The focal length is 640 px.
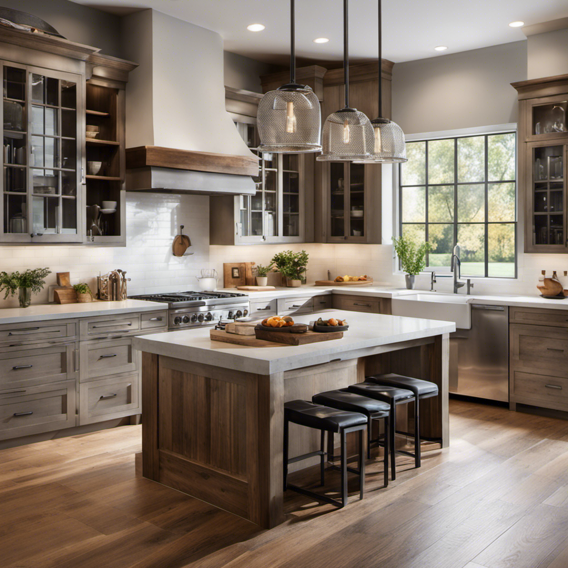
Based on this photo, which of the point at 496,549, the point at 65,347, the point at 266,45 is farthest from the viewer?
the point at 266,45

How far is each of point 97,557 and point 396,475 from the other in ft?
6.29

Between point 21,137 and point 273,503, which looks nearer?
point 273,503

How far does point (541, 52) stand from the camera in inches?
236

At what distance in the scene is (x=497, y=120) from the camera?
21.2 ft

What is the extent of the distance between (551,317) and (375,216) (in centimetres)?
227

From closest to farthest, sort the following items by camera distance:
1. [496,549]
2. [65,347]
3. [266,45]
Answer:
[496,549]
[65,347]
[266,45]

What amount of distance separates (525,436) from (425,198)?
10.1 ft

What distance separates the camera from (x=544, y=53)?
598 centimetres

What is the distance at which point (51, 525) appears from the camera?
11.1ft

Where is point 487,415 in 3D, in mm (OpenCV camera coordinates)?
(1781, 1149, 5582)

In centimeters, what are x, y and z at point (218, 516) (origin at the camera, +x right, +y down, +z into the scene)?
(-36, 127, 348)

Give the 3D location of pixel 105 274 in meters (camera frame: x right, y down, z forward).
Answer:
(-1.63, -0.08, 5.84)

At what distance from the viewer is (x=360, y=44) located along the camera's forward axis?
21.2 feet

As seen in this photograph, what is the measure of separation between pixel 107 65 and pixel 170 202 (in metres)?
1.44

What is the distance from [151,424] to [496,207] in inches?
173

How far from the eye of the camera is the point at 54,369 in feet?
15.8

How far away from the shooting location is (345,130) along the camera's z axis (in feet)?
11.1

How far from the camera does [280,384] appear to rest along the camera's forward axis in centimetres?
337

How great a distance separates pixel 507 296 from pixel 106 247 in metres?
3.85

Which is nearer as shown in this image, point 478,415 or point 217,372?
point 217,372

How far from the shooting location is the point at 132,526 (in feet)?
11.0

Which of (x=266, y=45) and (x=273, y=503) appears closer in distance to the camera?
(x=273, y=503)
